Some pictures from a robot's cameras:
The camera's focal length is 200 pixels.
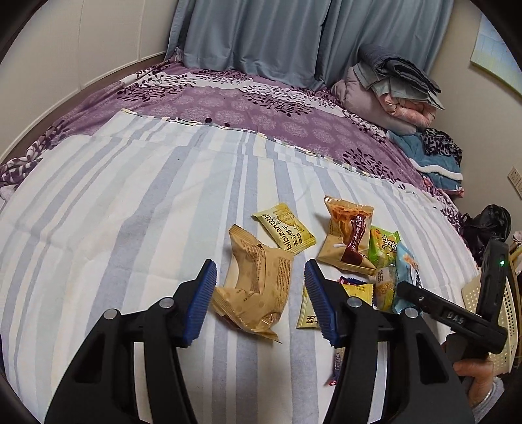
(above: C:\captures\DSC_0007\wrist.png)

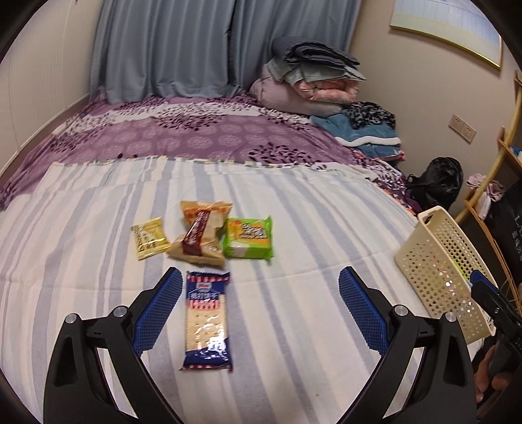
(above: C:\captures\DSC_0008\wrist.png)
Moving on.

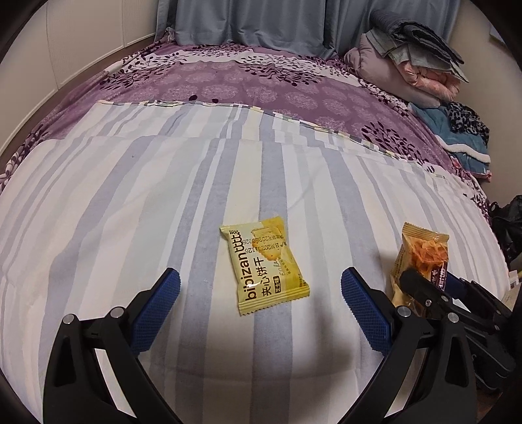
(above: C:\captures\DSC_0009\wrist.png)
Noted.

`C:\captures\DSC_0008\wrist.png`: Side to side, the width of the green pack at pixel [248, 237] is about 6.9 centimeters.
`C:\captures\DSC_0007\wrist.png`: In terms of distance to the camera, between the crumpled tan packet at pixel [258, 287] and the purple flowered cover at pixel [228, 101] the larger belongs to the purple flowered cover.
